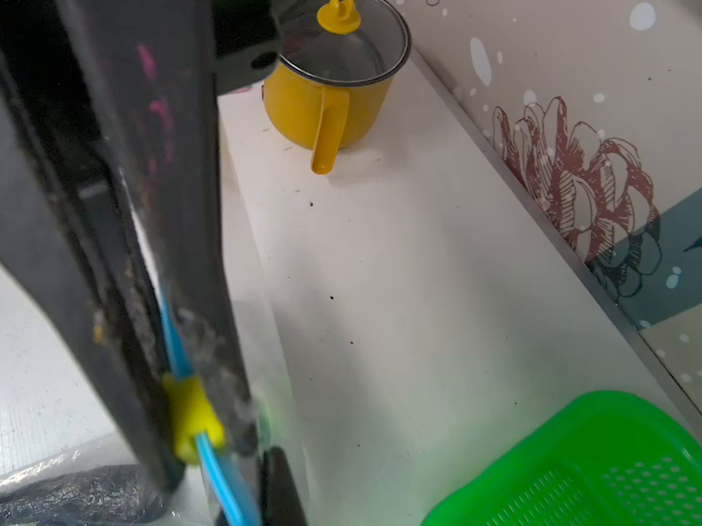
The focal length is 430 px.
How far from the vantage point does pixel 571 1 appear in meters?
0.52

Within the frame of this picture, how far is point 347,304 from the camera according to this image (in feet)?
1.61

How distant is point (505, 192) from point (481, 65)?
0.18 metres

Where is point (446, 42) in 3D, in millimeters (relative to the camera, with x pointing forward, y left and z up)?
(680, -139, 315)

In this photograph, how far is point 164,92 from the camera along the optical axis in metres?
0.06

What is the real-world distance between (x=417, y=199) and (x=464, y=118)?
179mm

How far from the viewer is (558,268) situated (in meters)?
0.58

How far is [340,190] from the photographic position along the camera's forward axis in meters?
0.55

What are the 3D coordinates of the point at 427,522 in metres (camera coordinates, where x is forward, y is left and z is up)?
(0.336, -0.048, -0.166)

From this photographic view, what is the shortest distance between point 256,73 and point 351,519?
0.39 m

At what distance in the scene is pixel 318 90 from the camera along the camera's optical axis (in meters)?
0.46

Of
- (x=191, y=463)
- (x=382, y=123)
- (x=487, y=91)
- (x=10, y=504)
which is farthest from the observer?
(x=487, y=91)

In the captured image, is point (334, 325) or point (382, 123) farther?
point (382, 123)

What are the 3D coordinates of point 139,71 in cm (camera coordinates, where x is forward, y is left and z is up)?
(5.3, 2.9, 2.4)

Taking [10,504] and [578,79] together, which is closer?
[10,504]

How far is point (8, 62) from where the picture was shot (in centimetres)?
5.0

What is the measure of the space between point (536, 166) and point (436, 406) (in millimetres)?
339

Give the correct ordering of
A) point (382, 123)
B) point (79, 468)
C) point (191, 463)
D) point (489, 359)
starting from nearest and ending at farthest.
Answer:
point (191, 463) → point (79, 468) → point (489, 359) → point (382, 123)

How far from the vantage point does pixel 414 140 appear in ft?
2.02

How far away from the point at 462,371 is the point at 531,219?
222 millimetres

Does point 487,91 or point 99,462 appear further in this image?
point 487,91

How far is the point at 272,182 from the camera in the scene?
1.734ft
